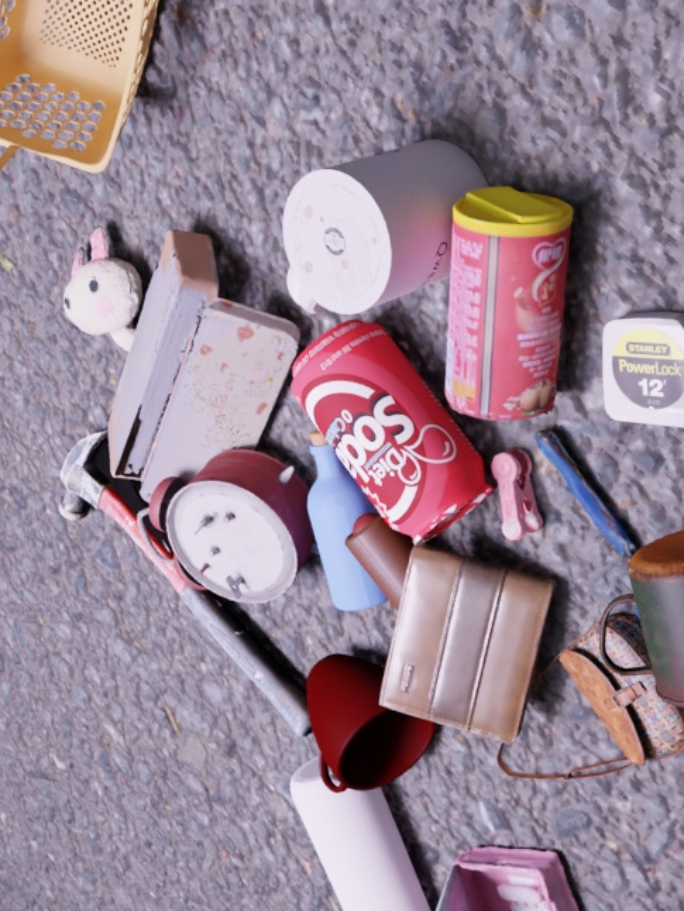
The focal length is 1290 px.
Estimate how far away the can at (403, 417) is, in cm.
84.7
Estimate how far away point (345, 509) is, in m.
0.906
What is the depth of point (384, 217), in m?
0.741
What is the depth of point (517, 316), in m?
0.718
